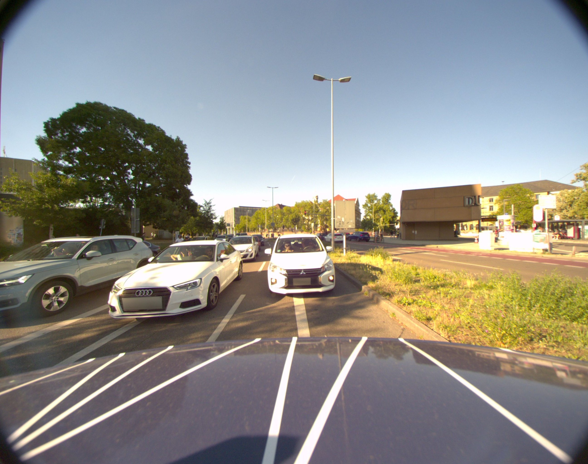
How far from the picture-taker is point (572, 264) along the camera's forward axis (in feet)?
30.4

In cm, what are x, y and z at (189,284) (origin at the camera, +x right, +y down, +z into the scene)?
(-191, 91, 373)

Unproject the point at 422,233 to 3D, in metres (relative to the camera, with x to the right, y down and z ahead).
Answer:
(20.18, -0.19, 32.71)

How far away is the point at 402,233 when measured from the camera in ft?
111

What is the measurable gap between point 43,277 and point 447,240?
1539 inches

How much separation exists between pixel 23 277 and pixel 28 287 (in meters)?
0.27

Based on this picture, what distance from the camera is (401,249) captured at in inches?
724

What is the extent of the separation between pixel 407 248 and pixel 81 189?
75.5ft

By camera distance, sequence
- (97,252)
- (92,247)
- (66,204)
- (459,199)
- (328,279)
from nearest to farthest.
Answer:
(328,279) < (92,247) < (97,252) < (66,204) < (459,199)

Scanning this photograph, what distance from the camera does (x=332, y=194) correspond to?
14070mm

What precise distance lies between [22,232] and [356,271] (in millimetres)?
20704

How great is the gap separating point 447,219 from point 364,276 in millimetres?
28566

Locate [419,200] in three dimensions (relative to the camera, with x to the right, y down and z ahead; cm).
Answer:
(1786, -492, 2978)

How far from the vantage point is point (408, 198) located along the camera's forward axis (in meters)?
30.4

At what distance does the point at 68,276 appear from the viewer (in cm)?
455

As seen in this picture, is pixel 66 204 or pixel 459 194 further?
pixel 459 194

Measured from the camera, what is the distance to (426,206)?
2944 centimetres

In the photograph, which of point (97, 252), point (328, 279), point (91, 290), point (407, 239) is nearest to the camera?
point (328, 279)

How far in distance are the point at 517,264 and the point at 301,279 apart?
11.5m

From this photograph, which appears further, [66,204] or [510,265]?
[66,204]

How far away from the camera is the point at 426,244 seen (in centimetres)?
2491

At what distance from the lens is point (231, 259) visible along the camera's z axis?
20.1 feet

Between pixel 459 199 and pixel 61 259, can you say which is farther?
pixel 459 199
